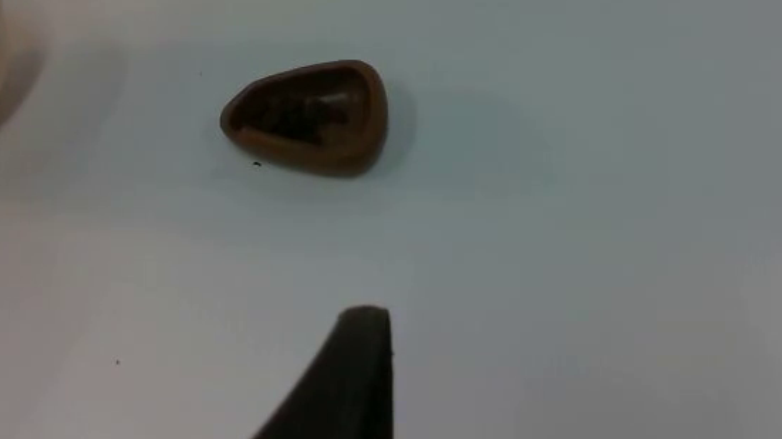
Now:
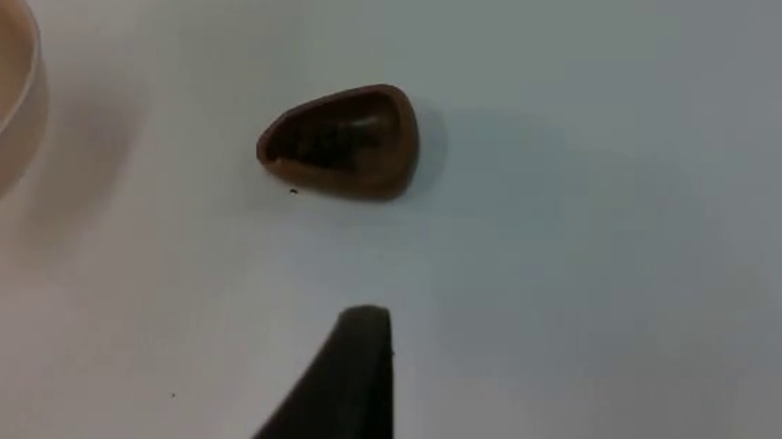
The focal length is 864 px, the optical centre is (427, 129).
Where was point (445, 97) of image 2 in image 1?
[417, 78]
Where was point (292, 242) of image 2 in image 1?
[253, 213]
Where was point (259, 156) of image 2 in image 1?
[223, 126]
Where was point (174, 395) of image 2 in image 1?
[121, 362]
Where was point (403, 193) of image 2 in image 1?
[369, 169]
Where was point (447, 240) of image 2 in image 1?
[411, 217]
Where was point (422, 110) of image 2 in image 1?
[393, 89]
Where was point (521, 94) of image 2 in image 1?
[493, 78]
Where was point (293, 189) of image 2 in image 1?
[256, 162]
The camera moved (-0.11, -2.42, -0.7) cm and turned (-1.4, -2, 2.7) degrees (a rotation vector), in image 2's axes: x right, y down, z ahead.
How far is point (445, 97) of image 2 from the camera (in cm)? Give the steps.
In image 1: (417, 78)
Lens distortion: small
Corrected for the turn = (417, 78) rotated by (1.4, 2, -2.7) degrees = (444, 57)
Disparity in y = 57 - 97 = -40 px
Pixels from centre = 57 - 129 = -72 px
Depth = (focal length * move down - pixels from centre * move ahead) / disparity = (864 * (-2.42) - (-72) * (-0.7)) / (-40) = (-2090.88 - 50.4) / (-40) = -2141.28 / (-40) = 53.5 cm
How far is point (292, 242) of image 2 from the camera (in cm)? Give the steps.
In image 1: (253, 213)
Lens distortion: small
Corrected for the turn = (253, 213) rotated by (1.4, 2, -2.7) degrees = (288, 199)
Disparity in y = 199 - 242 = -43 px
Pixels from centre = 199 - 129 = 70 px
Depth = (focal length * move down - pixels from centre * move ahead) / disparity = (864 * (-2.42) - 70 * (-0.7)) / (-43) = (-2090.88 - (-49)) / (-43) = -2041.88 / (-43) = 47.5 cm
